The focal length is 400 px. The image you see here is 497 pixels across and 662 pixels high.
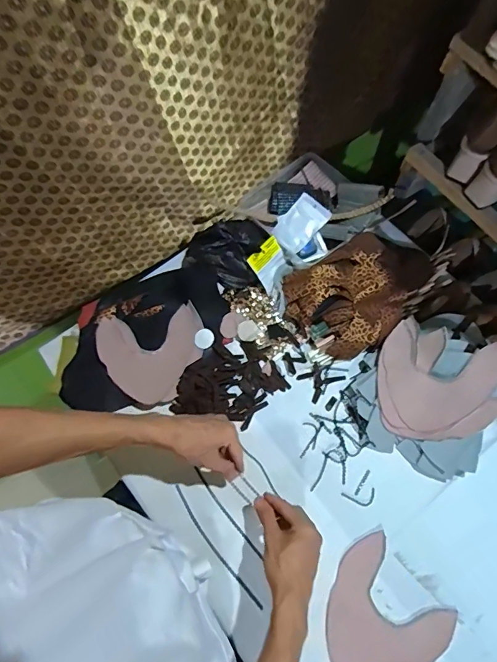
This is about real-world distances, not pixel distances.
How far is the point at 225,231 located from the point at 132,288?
0.20m

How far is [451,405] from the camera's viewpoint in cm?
62.4

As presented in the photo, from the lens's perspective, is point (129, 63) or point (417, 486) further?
point (417, 486)

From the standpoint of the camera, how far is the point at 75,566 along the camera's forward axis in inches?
12.80

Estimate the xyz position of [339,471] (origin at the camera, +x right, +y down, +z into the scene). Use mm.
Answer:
(146, 226, 647)

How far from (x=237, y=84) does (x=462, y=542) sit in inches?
30.14

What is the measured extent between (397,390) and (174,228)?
0.52 meters

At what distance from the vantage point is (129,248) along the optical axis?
0.78m

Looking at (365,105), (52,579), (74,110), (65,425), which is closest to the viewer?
(52,579)

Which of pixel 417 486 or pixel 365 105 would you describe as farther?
pixel 365 105

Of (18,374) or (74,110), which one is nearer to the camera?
(74,110)

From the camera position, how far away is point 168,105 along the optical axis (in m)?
0.56

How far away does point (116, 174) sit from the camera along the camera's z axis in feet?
2.00

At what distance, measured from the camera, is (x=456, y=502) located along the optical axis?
0.62 metres

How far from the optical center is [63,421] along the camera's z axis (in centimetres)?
43.7

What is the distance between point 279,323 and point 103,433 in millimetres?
359

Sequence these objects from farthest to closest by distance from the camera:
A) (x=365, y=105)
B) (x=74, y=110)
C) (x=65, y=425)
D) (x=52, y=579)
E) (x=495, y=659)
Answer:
1. (x=365, y=105)
2. (x=495, y=659)
3. (x=74, y=110)
4. (x=65, y=425)
5. (x=52, y=579)

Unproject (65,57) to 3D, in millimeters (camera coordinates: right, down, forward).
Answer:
(-200, -299, 440)

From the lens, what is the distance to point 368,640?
56.3cm

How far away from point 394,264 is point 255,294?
25.7 cm

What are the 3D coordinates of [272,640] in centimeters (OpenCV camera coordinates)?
(2.6, 32.6, 42.4)

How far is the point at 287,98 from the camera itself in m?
0.69

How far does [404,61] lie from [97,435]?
930 millimetres
